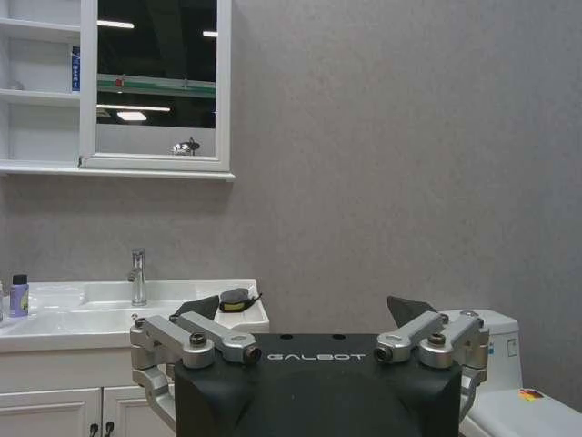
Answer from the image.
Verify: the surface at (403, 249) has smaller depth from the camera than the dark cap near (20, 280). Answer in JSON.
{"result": false}

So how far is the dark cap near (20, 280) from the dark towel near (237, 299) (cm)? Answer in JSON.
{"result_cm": 64.1}

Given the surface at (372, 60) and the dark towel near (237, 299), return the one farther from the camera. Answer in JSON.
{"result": "surface at (372, 60)"}

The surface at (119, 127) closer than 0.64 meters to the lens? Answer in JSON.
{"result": false}

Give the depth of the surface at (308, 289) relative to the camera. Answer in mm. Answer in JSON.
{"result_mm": 1372}

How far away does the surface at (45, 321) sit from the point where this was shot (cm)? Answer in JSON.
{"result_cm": 104.1}

